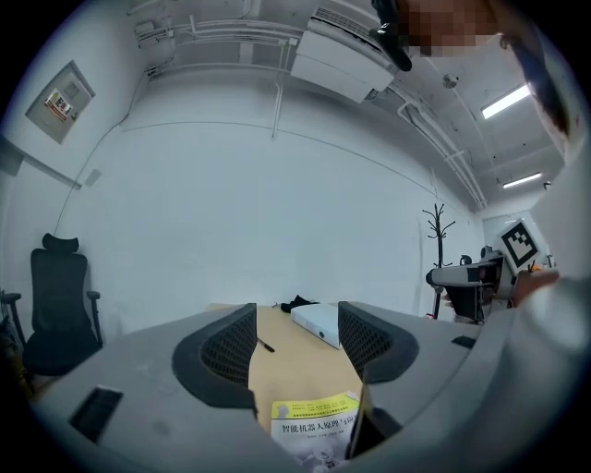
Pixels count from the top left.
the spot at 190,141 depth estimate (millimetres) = 778
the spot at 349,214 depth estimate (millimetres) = 1080
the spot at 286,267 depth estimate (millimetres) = 886
